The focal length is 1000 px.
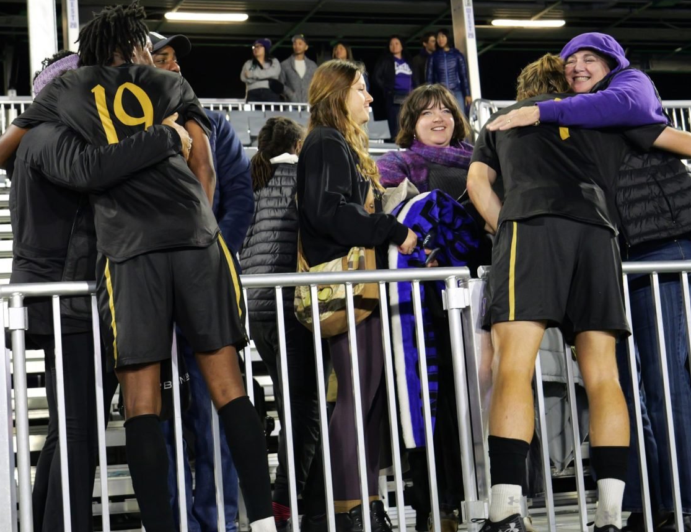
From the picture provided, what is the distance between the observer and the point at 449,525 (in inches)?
136

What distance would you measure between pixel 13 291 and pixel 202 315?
0.56m

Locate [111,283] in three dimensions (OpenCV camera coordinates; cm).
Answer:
(-63, 5, 270)

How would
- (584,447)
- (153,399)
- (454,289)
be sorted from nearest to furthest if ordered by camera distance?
(153,399), (454,289), (584,447)

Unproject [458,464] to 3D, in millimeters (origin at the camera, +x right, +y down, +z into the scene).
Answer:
(380, 669, 3372)

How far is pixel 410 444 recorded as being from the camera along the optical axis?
3277 mm

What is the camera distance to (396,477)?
2.98 m

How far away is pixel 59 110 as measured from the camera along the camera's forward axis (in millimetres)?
2845

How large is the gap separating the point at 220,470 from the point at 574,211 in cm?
129

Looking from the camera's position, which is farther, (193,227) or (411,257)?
(411,257)

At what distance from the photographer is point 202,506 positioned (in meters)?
3.32

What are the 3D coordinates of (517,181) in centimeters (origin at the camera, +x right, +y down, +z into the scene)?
(53, -26, 310)

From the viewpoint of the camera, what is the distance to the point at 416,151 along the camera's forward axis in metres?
3.78

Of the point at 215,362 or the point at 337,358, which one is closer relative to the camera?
the point at 215,362

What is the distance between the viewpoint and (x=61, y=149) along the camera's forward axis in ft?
9.21

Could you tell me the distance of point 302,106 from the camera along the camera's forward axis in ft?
41.1

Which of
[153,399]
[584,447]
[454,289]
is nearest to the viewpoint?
[153,399]

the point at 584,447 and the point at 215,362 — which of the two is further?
the point at 584,447

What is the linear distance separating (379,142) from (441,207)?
8.12 m

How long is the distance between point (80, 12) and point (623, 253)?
46.9 ft

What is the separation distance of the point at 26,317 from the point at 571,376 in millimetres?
1666

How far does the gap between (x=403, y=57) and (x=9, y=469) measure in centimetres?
1156

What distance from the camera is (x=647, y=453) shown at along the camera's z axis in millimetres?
3406
